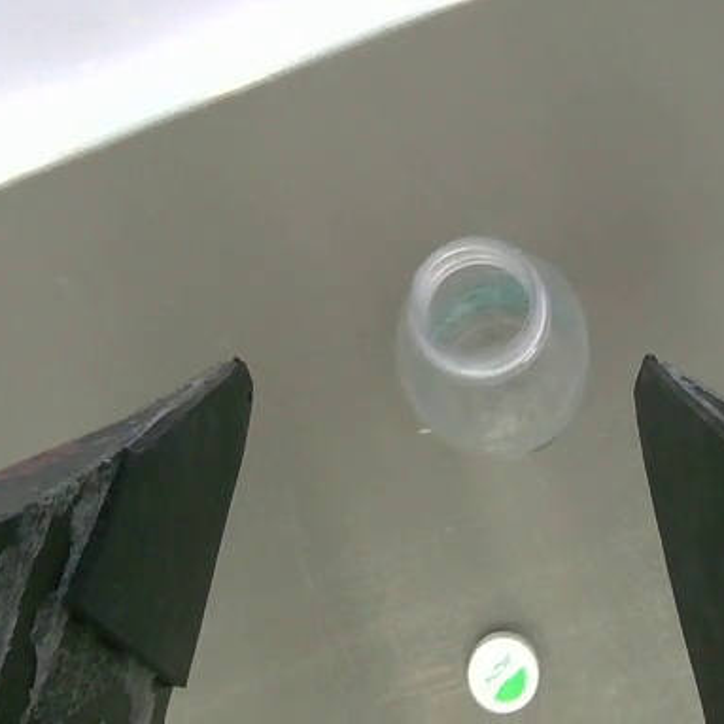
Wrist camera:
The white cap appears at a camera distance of 34cm.
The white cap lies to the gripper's right.
